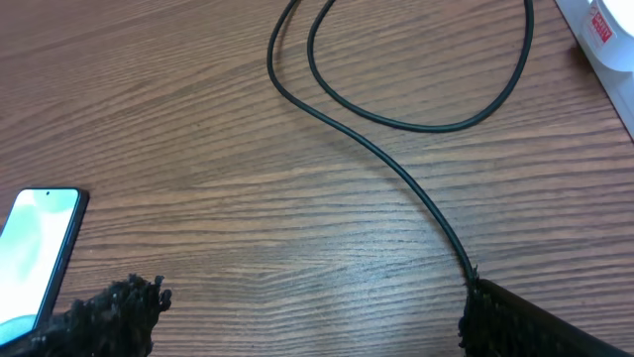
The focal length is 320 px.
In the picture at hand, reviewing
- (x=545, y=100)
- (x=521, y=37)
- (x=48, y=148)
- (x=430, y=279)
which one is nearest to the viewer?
(x=430, y=279)

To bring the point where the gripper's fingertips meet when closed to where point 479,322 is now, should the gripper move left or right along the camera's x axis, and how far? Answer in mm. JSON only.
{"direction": "right", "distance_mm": 46}

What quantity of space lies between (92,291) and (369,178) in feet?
0.748

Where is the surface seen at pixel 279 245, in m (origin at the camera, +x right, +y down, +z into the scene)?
(-0.024, 0.047, 0.223)

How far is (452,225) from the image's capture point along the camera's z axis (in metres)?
0.200

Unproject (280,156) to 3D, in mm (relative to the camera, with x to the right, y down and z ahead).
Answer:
(-26, -16, 247)

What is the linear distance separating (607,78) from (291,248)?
23.0 centimetres

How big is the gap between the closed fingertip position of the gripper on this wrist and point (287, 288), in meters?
0.124

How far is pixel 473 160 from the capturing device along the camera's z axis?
211 mm

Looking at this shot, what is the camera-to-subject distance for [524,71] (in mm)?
224

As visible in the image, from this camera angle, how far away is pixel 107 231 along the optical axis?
26.2 centimetres

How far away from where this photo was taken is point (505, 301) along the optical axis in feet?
0.255

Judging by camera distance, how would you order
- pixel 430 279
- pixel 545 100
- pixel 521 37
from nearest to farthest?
pixel 430 279 → pixel 545 100 → pixel 521 37

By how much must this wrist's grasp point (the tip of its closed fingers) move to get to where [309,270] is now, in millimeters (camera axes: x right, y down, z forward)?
(-3, 27, 117)

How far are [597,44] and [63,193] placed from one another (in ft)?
1.319

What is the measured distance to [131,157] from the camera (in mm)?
283

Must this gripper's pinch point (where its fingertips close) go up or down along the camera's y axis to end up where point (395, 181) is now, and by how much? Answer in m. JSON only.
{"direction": "up", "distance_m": 0.032}

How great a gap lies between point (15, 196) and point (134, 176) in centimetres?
13.2

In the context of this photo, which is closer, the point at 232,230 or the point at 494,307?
the point at 494,307

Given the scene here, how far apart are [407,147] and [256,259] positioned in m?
0.132

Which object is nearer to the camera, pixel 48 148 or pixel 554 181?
pixel 554 181

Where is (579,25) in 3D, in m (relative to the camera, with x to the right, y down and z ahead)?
(0.181, -0.104, 0.218)

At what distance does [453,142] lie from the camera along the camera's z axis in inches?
8.61

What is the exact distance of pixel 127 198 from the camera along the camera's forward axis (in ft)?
0.881

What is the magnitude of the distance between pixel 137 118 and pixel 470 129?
28.4cm

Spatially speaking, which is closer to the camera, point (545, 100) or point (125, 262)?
point (545, 100)

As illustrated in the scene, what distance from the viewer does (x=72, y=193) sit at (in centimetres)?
27.2
